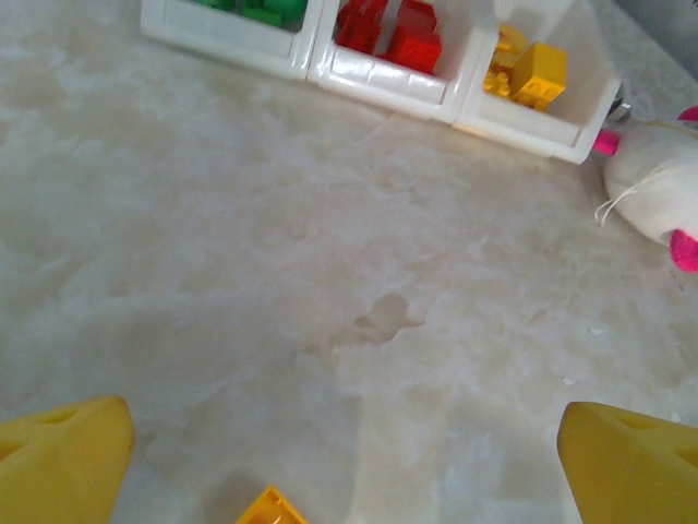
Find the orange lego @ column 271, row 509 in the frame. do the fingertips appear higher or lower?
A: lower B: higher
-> B
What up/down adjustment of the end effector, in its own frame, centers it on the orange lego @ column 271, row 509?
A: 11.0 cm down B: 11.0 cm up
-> A
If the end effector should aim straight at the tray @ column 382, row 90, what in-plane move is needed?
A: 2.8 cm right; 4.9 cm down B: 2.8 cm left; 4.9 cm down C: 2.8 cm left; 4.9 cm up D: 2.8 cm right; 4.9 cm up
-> D
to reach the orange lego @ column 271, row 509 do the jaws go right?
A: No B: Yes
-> A
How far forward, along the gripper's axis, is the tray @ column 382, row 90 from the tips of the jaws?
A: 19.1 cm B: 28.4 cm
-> B
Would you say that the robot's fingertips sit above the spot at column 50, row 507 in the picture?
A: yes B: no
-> A
